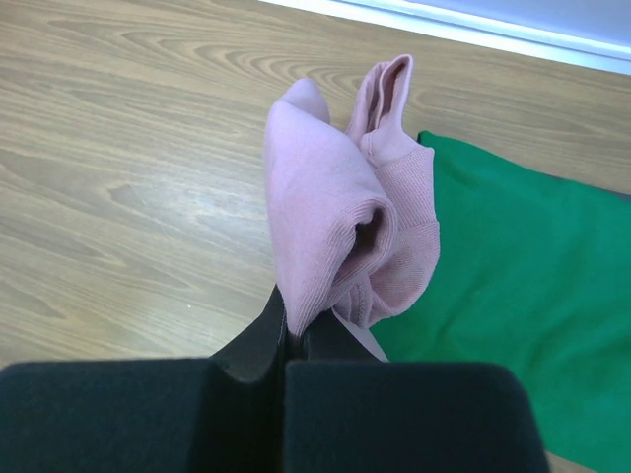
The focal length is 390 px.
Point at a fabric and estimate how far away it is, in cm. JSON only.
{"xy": [351, 217], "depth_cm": 10.1}
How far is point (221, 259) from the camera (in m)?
0.40
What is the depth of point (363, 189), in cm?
10.8
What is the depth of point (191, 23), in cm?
41.1
